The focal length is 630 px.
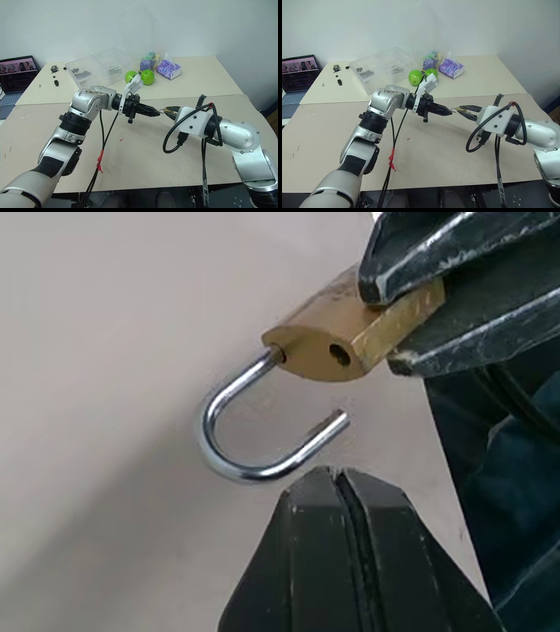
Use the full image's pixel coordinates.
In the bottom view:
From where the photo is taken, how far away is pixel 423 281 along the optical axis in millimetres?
99

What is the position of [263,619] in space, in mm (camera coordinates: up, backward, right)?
(-21, -64, -2)

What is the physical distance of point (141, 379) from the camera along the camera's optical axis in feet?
1.033

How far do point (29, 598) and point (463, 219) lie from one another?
7.62 inches

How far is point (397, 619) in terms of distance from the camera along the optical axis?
0.207 ft

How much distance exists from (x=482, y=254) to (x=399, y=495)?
43 mm

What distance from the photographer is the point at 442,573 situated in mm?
70

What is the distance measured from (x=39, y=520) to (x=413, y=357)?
188mm

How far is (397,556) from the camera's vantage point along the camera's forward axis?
71 millimetres

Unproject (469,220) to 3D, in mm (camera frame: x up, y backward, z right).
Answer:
(30, -96, 29)

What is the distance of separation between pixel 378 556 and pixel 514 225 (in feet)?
0.197

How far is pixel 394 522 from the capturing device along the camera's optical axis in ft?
0.250

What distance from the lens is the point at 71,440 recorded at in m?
0.273

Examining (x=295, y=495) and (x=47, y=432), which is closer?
(x=295, y=495)

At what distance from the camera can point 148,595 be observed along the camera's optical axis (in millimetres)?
238
